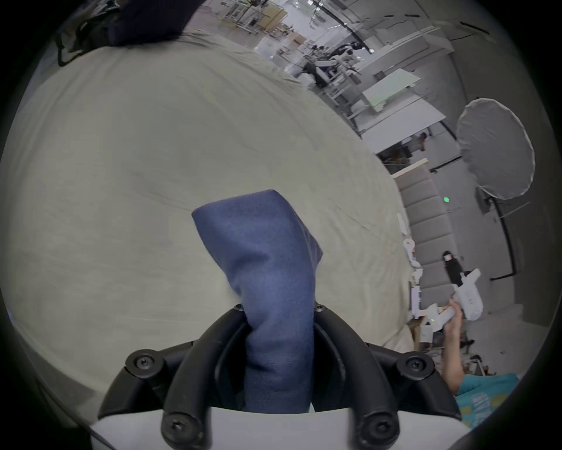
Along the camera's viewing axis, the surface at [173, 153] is 17.7 cm out.
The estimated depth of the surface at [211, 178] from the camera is 20.3 cm.
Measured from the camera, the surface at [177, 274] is 14.3 cm away.
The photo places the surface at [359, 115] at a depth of 325.2 cm.
